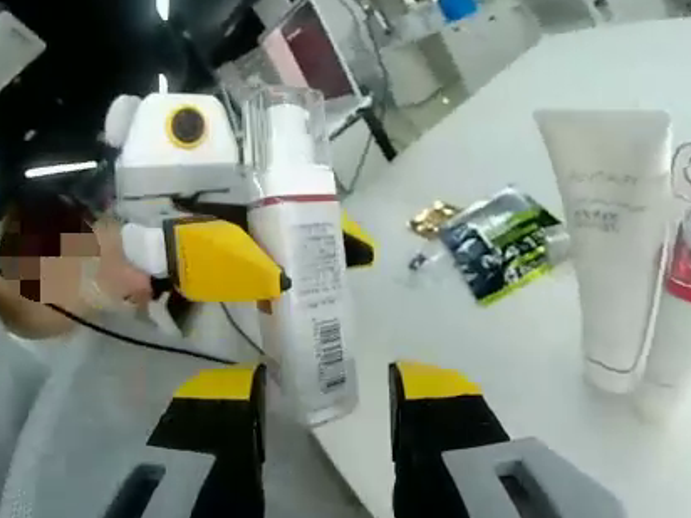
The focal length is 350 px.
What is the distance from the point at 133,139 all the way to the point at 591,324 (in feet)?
0.919

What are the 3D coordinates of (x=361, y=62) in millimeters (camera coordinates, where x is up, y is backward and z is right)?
(2289, -3725, 209)

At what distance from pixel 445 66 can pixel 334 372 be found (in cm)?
362.0

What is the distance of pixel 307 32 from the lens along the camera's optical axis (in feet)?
1.957

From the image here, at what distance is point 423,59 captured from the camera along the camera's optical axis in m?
3.213

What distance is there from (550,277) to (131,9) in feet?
12.129

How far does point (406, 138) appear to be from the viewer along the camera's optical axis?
2.956m

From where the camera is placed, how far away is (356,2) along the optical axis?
374.2cm

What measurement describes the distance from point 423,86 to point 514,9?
1.656m

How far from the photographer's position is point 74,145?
3212mm

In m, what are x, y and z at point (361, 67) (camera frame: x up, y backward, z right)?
(2.232, -3.749, 0.208)

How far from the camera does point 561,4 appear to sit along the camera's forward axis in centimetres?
126.3

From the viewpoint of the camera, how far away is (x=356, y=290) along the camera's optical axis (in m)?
0.434

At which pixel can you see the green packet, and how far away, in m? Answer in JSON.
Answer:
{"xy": [502, 242], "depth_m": 0.351}

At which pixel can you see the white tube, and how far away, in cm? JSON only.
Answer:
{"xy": [604, 242], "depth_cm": 12.5}

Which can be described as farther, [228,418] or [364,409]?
[364,409]

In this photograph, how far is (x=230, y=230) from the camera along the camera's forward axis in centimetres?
11.7

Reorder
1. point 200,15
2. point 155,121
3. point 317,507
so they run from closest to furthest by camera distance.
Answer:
point 155,121 → point 317,507 → point 200,15

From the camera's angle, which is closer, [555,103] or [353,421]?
[353,421]
